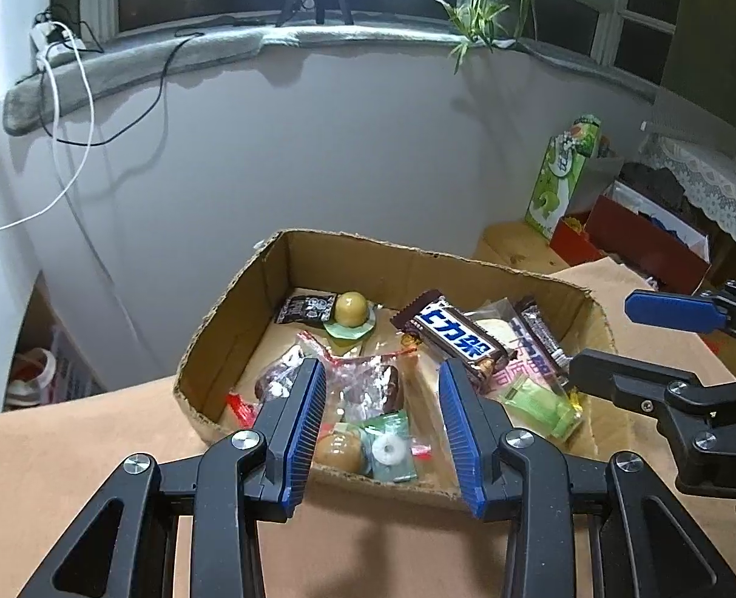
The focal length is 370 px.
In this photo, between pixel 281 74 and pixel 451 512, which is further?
pixel 281 74

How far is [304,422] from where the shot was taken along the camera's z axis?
3.64 inches

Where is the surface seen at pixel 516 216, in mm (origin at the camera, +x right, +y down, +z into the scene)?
(383, -209, 895)

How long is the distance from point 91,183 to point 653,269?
3.598 feet

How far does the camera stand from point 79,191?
1.472ft

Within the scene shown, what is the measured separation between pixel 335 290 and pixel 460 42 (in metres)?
0.509

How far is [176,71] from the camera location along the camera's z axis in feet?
1.312

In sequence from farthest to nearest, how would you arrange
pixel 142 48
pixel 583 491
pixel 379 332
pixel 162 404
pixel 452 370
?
pixel 142 48
pixel 379 332
pixel 162 404
pixel 452 370
pixel 583 491

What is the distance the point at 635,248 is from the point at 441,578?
780 millimetres

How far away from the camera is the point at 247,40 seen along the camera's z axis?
408 mm

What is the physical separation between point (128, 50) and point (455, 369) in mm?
568

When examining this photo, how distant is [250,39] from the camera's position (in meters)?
0.409

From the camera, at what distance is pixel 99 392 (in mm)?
703

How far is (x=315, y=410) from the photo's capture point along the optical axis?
0.105 m

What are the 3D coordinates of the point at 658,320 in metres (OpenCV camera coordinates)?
(0.152, 0.014, 0.153)

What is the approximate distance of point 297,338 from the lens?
0.838 ft

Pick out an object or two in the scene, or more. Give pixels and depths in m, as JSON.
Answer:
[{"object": "round pastry", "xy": [338, 449], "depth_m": 0.193}]

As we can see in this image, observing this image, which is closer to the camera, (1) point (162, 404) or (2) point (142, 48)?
(1) point (162, 404)
